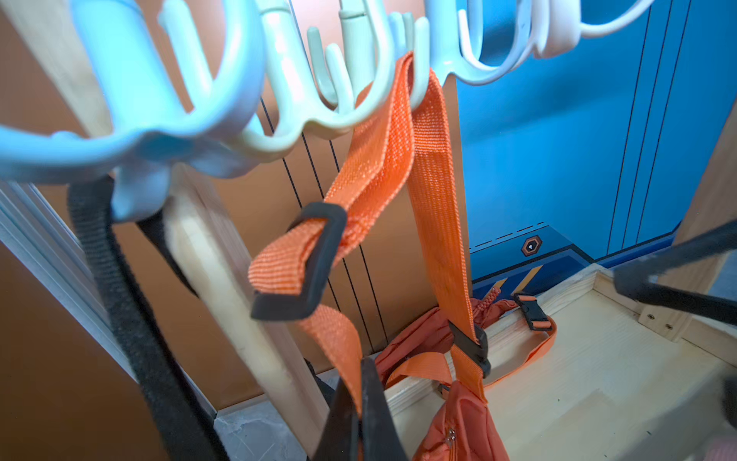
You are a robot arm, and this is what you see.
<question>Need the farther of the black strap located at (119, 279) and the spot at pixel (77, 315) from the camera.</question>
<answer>The spot at pixel (77, 315).</answer>
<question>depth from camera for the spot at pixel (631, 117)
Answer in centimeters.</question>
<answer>47.5 centimeters.</answer>
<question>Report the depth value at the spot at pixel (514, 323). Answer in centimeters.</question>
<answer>46.5 centimeters.</answer>
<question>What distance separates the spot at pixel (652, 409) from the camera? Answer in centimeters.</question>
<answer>36.8 centimeters.</answer>
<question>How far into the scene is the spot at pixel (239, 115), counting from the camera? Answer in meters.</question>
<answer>0.063 meters.</answer>
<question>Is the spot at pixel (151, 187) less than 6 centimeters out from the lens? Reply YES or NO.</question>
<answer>NO.</answer>
